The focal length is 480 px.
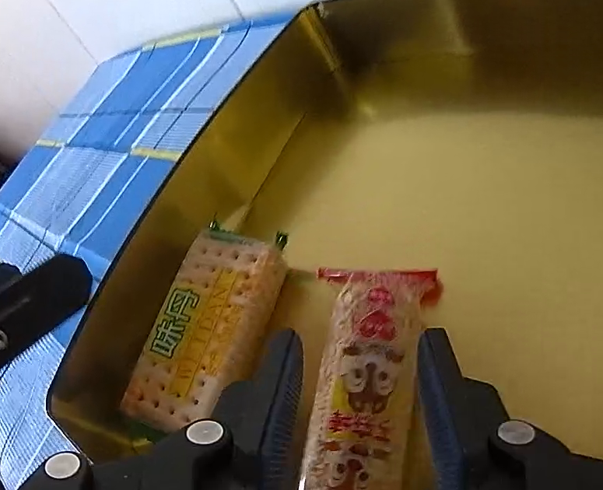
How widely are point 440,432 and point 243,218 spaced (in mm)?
193

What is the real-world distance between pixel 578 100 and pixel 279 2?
33.9 centimetres

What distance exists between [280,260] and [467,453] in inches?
5.43

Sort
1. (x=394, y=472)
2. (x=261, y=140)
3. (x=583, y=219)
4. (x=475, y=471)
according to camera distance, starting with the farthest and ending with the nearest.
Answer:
(x=261, y=140) → (x=583, y=219) → (x=394, y=472) → (x=475, y=471)

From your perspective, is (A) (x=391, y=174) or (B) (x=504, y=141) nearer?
(B) (x=504, y=141)

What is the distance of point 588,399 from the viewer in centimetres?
13.1

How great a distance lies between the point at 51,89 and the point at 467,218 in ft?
3.438

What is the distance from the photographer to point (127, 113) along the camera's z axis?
45.8 centimetres

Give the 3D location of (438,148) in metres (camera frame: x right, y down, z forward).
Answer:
(0.067, -0.048, 0.225)

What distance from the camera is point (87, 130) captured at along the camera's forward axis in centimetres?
49.8

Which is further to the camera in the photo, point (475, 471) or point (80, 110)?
point (80, 110)

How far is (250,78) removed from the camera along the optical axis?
0.257 m

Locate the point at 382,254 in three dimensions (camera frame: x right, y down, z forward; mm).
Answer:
(35, 4, 206)

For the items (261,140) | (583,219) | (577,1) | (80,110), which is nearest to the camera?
(583,219)

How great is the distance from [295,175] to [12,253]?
0.330 meters

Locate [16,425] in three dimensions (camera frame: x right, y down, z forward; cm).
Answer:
(-19.8, 12.6, 27.0)

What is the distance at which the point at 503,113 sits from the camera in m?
0.218

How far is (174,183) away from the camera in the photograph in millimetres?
231

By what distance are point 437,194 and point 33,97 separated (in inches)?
46.75

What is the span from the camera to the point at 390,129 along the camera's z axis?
0.250 metres

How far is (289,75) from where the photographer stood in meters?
0.280

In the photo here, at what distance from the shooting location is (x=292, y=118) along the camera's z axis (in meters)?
0.288

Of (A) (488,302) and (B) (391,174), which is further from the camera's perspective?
(B) (391,174)
